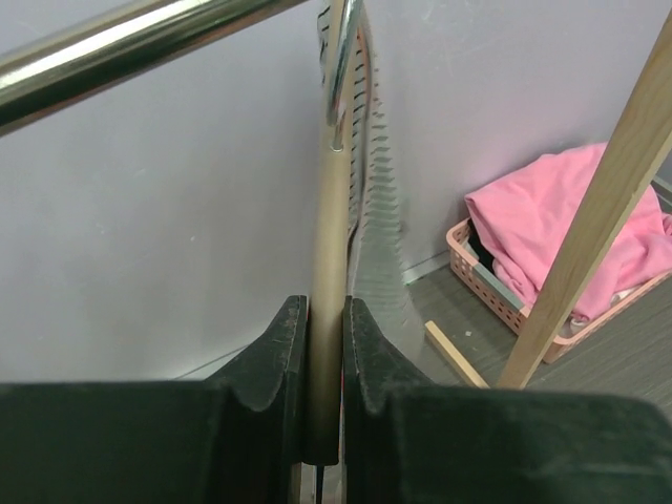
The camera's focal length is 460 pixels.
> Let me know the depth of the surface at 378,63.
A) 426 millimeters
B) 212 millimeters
A
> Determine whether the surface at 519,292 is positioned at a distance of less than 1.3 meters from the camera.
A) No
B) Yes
B
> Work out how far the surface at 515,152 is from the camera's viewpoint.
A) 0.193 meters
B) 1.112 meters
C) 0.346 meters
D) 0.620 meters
D
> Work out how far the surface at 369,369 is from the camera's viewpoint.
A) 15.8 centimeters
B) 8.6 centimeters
B
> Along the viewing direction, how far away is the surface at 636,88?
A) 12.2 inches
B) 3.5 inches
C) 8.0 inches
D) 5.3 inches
C
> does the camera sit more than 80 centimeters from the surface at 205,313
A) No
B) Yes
A
